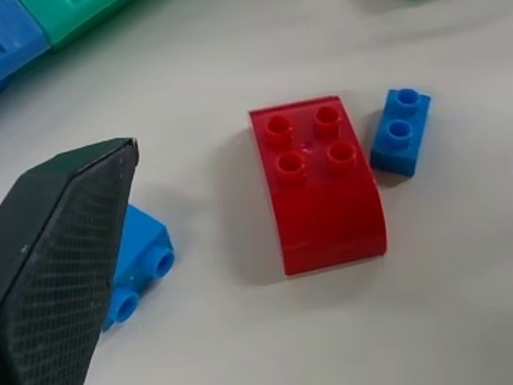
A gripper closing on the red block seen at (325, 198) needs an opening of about 30 millimeters.
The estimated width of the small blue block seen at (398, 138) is 16 millimeters.
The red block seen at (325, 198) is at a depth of 167 millimeters.
